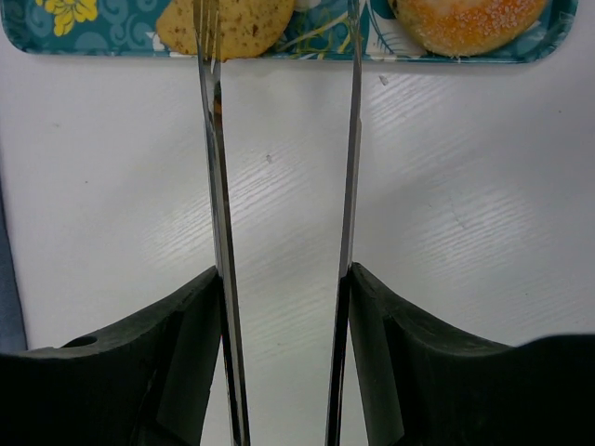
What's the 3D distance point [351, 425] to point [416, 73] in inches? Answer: 10.0 in
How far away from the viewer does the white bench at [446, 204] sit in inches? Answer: 9.3 in
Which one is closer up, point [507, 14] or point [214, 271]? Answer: point [214, 271]
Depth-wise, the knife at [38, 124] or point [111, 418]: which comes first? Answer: no knife in this image
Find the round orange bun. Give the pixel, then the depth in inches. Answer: [465, 19], 7.3 in
